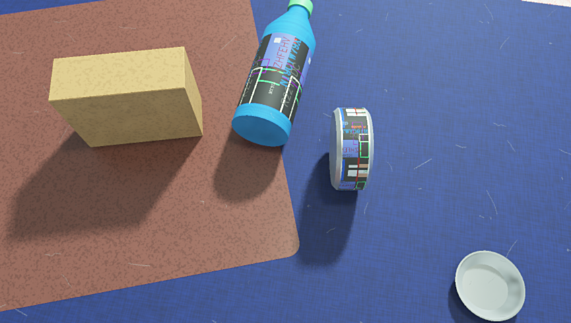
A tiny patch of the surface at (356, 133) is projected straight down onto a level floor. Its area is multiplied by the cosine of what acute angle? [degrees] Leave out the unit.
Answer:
6
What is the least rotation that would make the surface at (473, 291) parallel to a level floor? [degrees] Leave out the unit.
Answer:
0
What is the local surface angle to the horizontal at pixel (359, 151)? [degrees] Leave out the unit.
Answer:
29
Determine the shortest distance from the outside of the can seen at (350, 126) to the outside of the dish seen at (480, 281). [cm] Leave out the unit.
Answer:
11.8
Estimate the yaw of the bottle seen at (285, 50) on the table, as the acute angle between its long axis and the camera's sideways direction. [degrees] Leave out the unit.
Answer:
75
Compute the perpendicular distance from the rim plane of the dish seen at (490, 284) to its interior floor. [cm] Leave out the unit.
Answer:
1.2
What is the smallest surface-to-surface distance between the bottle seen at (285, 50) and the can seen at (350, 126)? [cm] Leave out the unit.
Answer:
4.0
